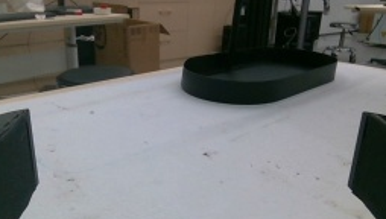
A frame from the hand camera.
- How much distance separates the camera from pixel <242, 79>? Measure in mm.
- 535mm
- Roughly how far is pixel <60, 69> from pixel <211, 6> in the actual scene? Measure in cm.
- 200.8cm
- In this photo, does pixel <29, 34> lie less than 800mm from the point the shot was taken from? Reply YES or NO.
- NO
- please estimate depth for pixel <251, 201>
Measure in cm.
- 23.1cm
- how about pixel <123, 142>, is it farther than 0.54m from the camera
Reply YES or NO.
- NO
